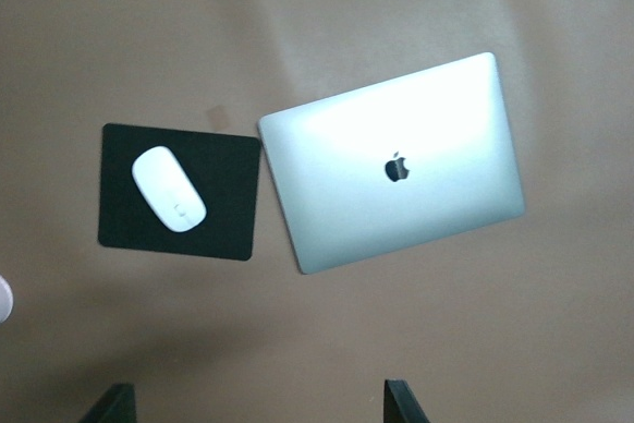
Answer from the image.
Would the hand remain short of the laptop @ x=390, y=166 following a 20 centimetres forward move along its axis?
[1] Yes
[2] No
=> 1
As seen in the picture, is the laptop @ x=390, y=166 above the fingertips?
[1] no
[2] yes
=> 2
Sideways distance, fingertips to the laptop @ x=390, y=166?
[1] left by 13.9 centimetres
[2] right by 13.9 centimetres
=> 2
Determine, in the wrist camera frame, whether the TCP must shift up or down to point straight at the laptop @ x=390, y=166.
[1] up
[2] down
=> 1
